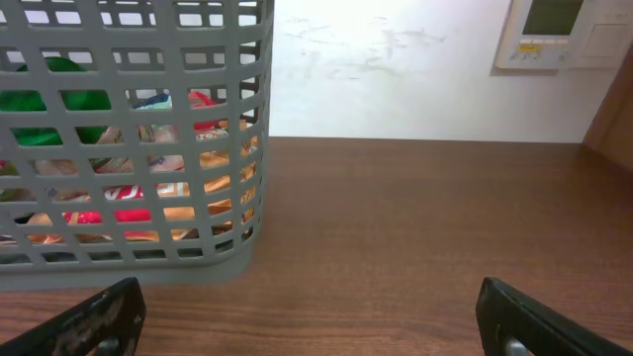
From the lens, the pale control panel at pixel 568,29 is about 21 in away.
Of the container at pixel 130,129 and the point at 171,327, the one farther from the camera is the point at 171,327.
Between the point at 439,17 and the point at 548,337, the one closer to the camera is the point at 548,337.
